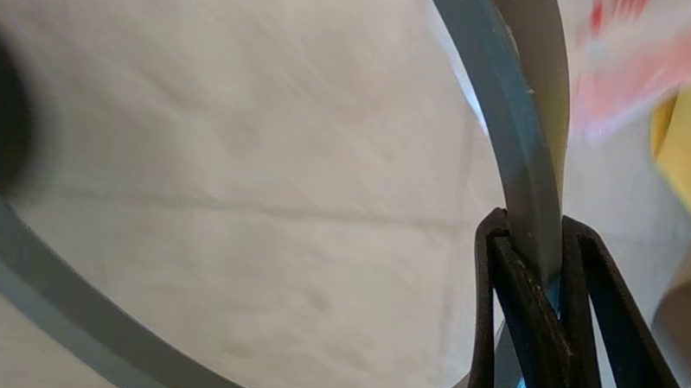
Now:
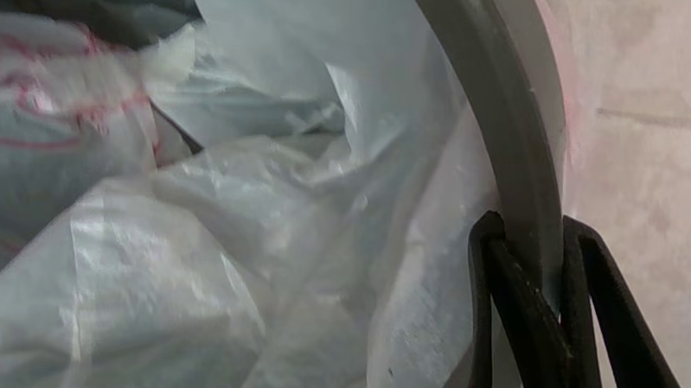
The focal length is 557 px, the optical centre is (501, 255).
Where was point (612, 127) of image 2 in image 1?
[247, 218]
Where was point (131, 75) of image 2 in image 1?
out of view
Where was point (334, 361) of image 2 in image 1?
out of view
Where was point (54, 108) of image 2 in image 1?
out of view
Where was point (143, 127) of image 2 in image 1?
out of view
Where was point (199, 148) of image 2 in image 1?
out of view
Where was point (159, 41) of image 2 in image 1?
out of view
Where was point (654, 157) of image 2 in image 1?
[294, 244]
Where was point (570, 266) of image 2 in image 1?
on the gripper
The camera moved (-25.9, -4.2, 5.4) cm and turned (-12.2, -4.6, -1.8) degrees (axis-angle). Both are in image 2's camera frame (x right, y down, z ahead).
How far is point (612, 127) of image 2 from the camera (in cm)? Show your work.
Same point in image 1: (247, 218)
Lens distortion: small
With the camera's turn undone = (247, 218) rotated by (12.2, 4.6, 1.8) degrees = (294, 91)
Parallax in x = 294 - 612 = -318 px
Pixels from centre = 294 - 501 = -207 px
Depth = (focal length * move right - pixels from centre * move ahead) / parallax = (557 * (-25.9) - (-207) * 5.4) / (-318) = (-14426.3 - (-1117.8)) / (-318) = -13308.5 / (-318) = 41.9 cm
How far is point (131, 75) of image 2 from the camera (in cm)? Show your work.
Same point in image 1: out of view, so can't triangulate
Estimated depth ≈ 21.1 cm
